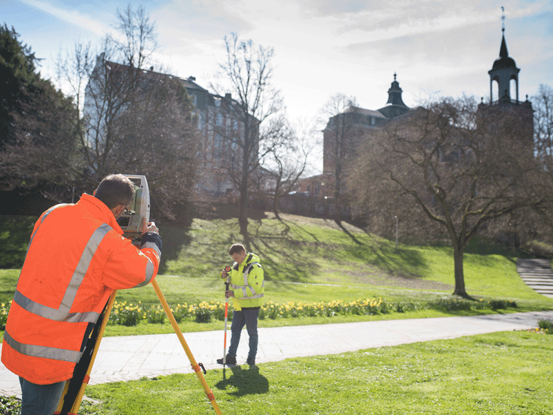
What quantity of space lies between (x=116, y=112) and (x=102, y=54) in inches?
113

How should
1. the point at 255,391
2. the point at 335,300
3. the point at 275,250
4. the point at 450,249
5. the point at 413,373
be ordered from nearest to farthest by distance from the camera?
the point at 255,391
the point at 413,373
the point at 335,300
the point at 275,250
the point at 450,249

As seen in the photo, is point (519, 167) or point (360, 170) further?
point (360, 170)

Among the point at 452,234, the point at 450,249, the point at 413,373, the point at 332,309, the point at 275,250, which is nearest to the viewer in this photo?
the point at 413,373

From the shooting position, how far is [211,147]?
38.5 m

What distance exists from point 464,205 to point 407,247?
1591 centimetres

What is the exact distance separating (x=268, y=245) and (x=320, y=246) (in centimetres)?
470

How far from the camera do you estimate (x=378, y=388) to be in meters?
5.44

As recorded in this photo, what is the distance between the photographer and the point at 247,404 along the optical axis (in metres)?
4.80

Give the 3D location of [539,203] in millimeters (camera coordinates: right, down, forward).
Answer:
(11031, -189, 16888)

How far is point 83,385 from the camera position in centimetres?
261

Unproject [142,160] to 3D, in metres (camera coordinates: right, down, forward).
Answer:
(-6.66, -2.34, 19.94)

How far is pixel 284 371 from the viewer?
6.19m

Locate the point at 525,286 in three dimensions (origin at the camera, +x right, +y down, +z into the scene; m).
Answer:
(16.72, 5.29, 27.01)

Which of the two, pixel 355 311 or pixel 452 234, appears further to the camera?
pixel 452 234

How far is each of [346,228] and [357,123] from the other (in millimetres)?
16040

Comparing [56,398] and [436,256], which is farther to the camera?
[436,256]

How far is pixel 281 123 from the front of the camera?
35.1m

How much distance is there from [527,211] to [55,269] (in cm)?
2010

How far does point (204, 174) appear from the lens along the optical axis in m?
32.0

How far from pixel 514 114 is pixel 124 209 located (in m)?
30.4

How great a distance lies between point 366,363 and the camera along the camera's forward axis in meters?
6.78

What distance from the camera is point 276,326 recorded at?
34.2 feet
